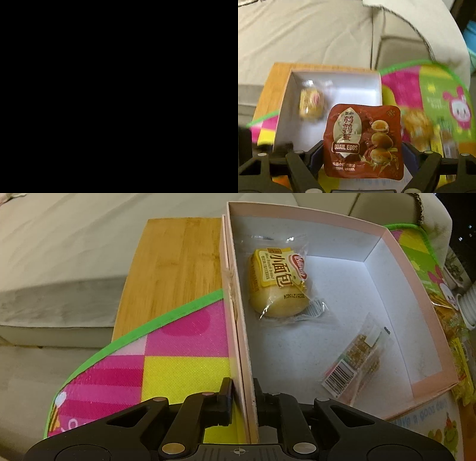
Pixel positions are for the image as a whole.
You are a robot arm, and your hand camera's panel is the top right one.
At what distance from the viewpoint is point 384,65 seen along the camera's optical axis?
0.434 metres

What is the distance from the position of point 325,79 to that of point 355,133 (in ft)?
0.885

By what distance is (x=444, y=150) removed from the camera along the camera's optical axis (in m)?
0.327

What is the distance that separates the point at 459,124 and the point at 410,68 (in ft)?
0.652

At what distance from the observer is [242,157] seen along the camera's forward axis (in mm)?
140

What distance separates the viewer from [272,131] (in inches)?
13.25

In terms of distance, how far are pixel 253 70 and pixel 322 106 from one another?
374 millimetres

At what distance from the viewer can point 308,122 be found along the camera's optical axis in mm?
342

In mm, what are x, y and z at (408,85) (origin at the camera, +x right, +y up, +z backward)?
(133, 30, -421)

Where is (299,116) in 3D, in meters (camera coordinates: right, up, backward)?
(-0.124, -0.041, -0.343)

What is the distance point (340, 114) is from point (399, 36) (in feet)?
1.004

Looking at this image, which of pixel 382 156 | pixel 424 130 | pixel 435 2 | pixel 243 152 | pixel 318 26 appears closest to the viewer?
pixel 382 156

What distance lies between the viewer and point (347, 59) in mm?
556

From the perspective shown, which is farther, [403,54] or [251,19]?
[251,19]

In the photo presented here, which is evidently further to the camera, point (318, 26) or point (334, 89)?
point (318, 26)

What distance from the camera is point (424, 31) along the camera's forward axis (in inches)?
14.15

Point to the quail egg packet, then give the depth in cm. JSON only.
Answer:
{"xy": [363, 141], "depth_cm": 11.6}

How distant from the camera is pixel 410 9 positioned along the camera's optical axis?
41.0 cm
